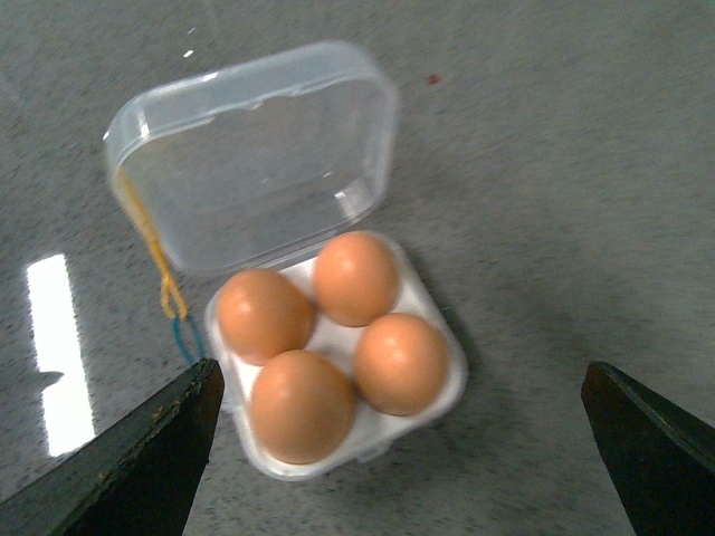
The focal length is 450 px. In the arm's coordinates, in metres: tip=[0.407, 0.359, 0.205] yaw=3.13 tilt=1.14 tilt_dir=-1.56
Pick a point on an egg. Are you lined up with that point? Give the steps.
Egg: pixel (302, 410)
Where the gripper would land if it went straight down: (385, 480)
Gap right in the image ≈ -0.030 m
Gap up in the image ≈ 0.012 m
Image right, in the arm's axes = (cos(yaw), sin(yaw)) = (cos(3.13), sin(3.13)) = (-1.000, 0.012)
Image up, in the arm's axes = (-sin(yaw), cos(yaw)) = (-0.012, -1.000)
Move = gap right × image right + gap up × image up = -0.030 × (-1.000, 0.012) + 0.012 × (-0.012, -1.000) = (0.030, -0.012) m
New position = tip + move = (0.407, 0.359) + (0.030, -0.012) = (0.437, 0.347) m
Length of the move = √(0.030² + (-0.012)²) = 0.032 m
Lined up (within 0.02 m)? 0.032 ≥ 0.02, so no
